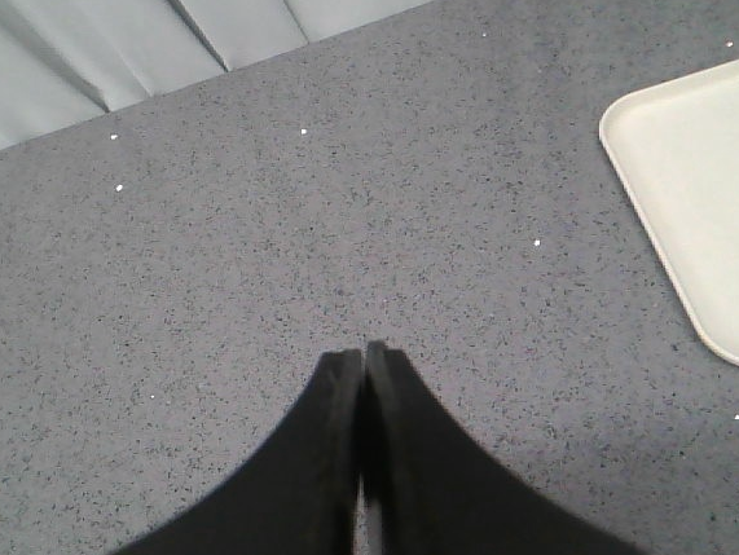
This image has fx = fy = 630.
[request] What's the depth of the plate seen at (711, 197) in this frame? Report lengths in millimeters. Roughly is fine. Tell me briefly.
[reply] Roughly 416 millimetres.
[request] From this vantage point, how far off is pixel (629, 161)? Report lengths in millimeters. Roughly is fine. Tell me briefly.
[reply] Estimated at 448 millimetres.
[request] Say whether pixel (141, 485) is located less than 200 millimetres from the camera that shot this.
[reply] No
[request] How far is pixel (110, 384) from me, looking through this camera? Report lengths in millimeters. Roughly is fine. Tell me briefly.
[reply] Close to 487 millimetres.
[request] distance from camera to pixel (642, 264)? Report lengths in millimeters. Roughly is fine. Tell me briefly.
[reply] 408 millimetres, roughly.
[request] Can you tell if pixel (542, 91) is more than 900 millimetres away from the camera?
[reply] No
[request] What is the distance between pixel (642, 264) and the plate seen at (711, 197), measured point to point? Report lengths in millimeters. Roughly is fine. Answer in a sentence.
[reply] I'd say 65 millimetres.
